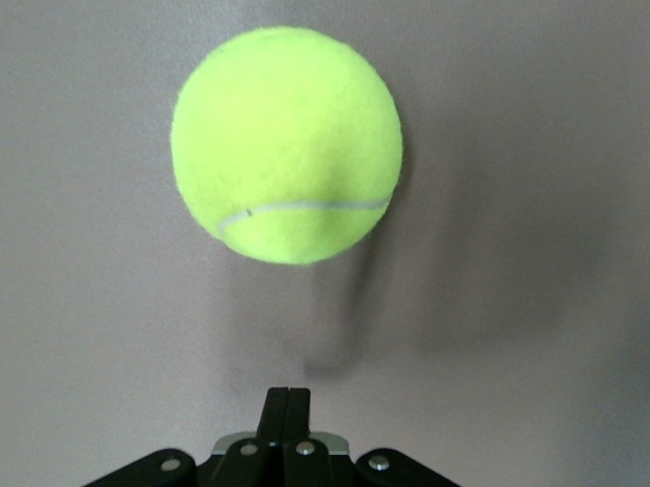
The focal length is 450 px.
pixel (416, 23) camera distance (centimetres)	13.9
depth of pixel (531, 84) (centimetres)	14.3
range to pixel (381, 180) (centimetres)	13.4
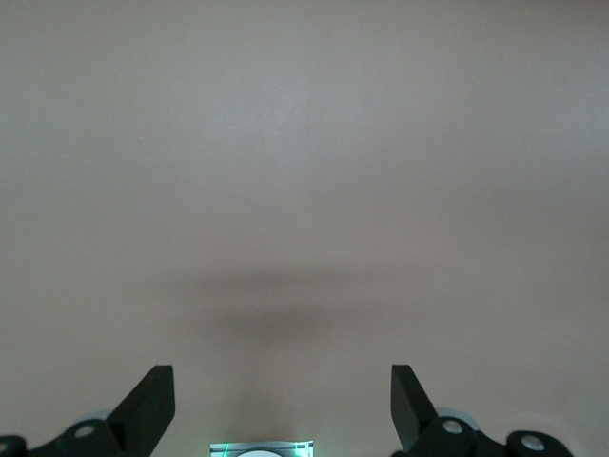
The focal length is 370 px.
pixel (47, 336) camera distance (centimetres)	59.8
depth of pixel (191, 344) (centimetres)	61.0
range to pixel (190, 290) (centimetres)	59.1
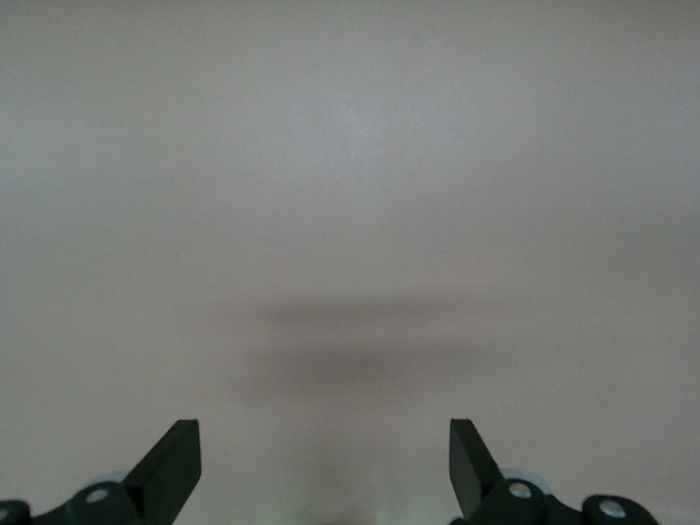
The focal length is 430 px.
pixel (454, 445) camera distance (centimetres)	14.3
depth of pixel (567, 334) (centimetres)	58.9
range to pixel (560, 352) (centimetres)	59.4
